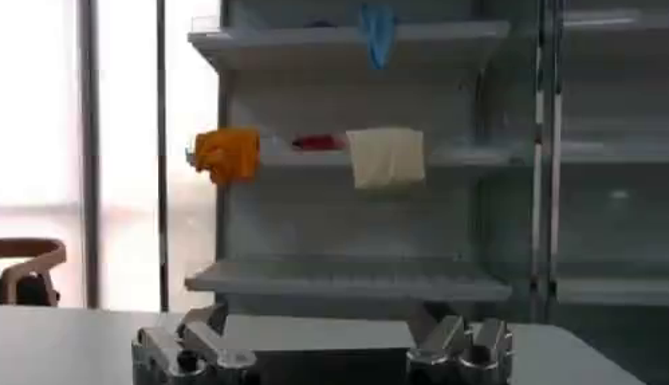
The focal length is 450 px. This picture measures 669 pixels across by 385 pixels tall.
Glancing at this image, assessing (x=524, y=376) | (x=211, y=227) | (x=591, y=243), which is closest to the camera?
(x=524, y=376)

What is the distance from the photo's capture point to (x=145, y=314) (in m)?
0.69

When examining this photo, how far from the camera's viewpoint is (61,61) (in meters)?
1.93

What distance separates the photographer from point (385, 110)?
5.219 ft

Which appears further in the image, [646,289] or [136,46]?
[136,46]

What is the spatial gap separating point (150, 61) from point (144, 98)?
0.525ft

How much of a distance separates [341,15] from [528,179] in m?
0.90

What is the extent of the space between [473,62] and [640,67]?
1.431ft

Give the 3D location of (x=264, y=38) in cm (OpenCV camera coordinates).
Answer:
(-19.8, -43.1, 126.2)

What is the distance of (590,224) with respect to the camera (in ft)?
4.40

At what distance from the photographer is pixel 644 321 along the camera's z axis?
4.376 feet

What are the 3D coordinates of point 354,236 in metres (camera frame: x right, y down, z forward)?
(0.068, 0.157, 1.571)

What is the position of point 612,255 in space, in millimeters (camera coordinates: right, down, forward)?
(801, 184, 1317)

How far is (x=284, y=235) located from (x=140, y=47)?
1.05 m

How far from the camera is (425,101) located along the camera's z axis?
1578 millimetres

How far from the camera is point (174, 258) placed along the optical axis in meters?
1.84

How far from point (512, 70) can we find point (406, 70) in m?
0.36

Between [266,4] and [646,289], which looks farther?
[266,4]

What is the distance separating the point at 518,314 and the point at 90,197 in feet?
5.71

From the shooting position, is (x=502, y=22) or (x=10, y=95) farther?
(x=10, y=95)

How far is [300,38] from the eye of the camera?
1.25 m

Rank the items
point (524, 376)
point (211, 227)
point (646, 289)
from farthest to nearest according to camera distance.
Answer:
point (211, 227) > point (646, 289) > point (524, 376)

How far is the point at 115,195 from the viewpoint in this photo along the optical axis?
1890 mm
